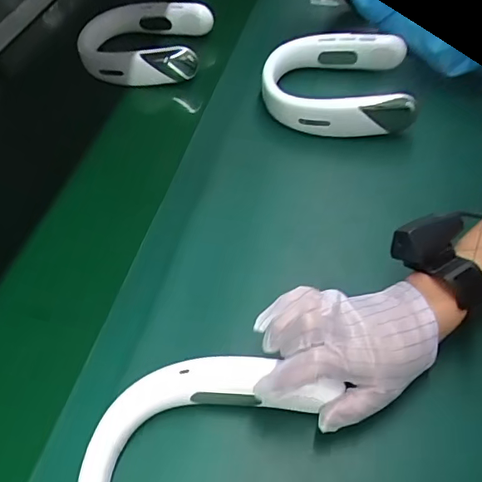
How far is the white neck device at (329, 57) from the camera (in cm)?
69.7
